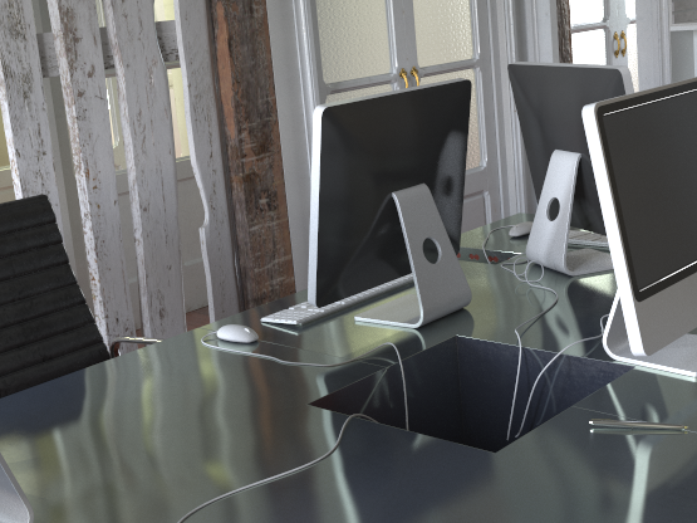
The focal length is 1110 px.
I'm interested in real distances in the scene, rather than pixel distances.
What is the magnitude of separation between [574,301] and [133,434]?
39.8 inches

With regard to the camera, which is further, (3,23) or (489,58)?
(489,58)

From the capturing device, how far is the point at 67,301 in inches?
104

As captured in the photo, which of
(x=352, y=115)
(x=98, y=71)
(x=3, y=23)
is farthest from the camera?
(x=98, y=71)

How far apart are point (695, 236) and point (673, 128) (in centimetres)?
19

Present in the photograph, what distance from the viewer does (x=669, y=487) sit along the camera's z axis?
151cm

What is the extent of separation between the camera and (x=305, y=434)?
1.81 metres

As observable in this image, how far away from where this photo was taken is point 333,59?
379 cm

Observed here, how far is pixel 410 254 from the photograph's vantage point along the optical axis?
7.53 ft

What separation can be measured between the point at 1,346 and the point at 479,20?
8.26 feet

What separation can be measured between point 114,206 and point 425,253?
43.2 inches

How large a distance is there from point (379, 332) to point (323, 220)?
0.90 feet

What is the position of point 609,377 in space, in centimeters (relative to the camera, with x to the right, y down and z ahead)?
(47, 21, 202)

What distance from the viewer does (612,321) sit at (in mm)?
2008

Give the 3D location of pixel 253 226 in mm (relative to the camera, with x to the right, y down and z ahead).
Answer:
(-301, -110, 3512)

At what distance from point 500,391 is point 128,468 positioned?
787mm

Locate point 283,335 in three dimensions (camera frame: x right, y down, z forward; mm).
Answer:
(-137, 154, 2354)

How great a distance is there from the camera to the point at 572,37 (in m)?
4.88

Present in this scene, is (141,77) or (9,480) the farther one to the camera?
(141,77)

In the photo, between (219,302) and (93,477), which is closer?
(93,477)

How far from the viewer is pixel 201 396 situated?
2.03 m

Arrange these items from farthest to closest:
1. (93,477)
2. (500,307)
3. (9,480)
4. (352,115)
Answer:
(500,307), (352,115), (93,477), (9,480)

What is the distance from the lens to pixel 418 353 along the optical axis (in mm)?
2162
